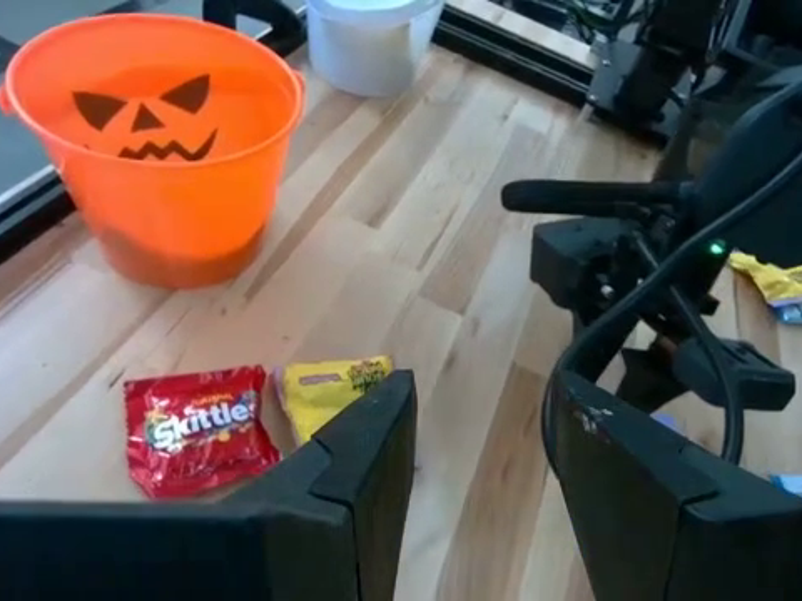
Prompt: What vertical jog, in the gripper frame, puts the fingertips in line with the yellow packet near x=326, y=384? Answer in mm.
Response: You'd move 101 mm down.

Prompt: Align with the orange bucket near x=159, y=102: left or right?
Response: Pretty sure it's left.

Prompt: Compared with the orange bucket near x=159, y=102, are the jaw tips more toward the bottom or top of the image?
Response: The jaw tips are closer to the bottom edge than the orange bucket near x=159, y=102.

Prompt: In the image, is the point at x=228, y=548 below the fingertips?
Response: Yes.

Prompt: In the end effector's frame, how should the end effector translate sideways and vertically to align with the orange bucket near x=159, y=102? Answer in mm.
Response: Go 203 mm left and 60 mm up.

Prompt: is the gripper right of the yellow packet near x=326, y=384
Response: yes

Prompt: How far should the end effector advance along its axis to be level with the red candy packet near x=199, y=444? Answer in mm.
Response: 147 mm in the pointing direction.

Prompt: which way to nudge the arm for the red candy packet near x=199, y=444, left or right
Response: For the red candy packet near x=199, y=444, it's left.

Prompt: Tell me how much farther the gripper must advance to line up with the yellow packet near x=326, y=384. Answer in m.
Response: 0.193 m forward.

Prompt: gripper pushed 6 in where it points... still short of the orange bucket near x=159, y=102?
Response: yes

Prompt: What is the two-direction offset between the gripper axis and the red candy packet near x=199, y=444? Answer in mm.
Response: It's 138 mm left and 112 mm down.

